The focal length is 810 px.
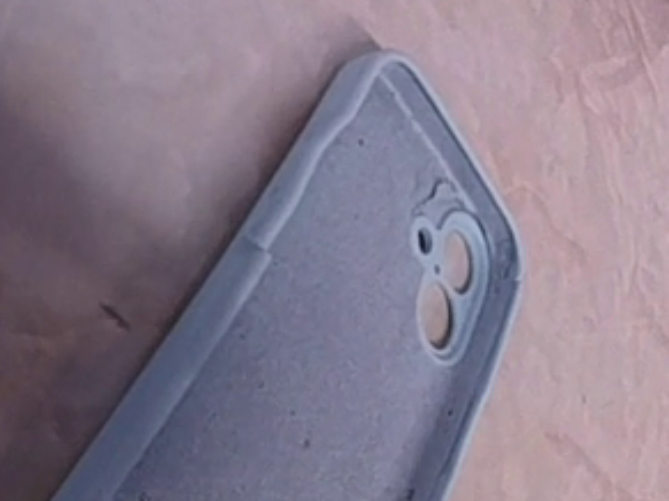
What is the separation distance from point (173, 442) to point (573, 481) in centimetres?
16.7

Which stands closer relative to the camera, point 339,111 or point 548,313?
point 339,111

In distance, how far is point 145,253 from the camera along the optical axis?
134 mm

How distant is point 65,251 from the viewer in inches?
4.79

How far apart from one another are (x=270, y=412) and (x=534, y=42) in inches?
6.60

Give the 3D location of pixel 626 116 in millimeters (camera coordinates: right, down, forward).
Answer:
(123, -53, 323)

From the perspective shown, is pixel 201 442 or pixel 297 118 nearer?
pixel 201 442

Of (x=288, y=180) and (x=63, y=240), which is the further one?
(x=288, y=180)

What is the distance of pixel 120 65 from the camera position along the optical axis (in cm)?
13.2

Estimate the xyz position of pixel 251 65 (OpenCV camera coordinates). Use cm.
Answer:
(-1.6, -3.6, 15.7)

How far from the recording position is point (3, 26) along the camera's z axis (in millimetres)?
115

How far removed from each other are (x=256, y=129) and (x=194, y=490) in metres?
0.069

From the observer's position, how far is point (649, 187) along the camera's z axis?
338 mm

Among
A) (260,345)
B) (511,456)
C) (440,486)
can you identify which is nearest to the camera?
(260,345)

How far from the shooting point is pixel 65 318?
0.396 feet

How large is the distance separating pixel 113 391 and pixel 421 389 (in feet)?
0.275

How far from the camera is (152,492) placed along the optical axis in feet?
0.425

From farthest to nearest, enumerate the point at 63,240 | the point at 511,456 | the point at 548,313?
the point at 548,313 → the point at 511,456 → the point at 63,240

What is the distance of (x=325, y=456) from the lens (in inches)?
6.34

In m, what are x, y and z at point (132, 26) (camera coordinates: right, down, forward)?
(-0.035, -0.039, 0.135)

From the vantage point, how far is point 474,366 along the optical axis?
0.204 meters

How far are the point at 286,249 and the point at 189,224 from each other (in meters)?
0.023

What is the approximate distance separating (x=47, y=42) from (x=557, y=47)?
0.663ft
